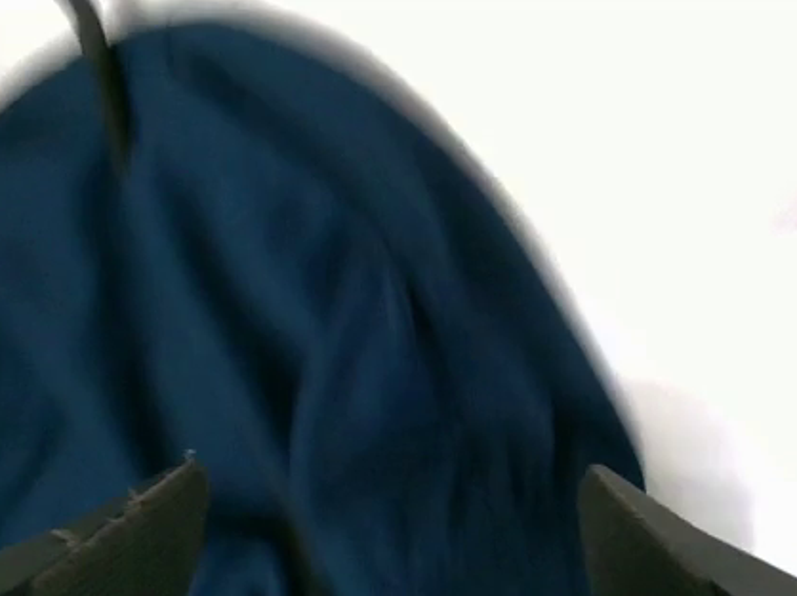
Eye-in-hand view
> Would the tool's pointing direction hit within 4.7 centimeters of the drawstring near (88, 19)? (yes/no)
no
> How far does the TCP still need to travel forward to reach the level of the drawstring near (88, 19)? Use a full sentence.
The axial distance from the jaws to the drawstring near (88, 19) is 123 millimeters.
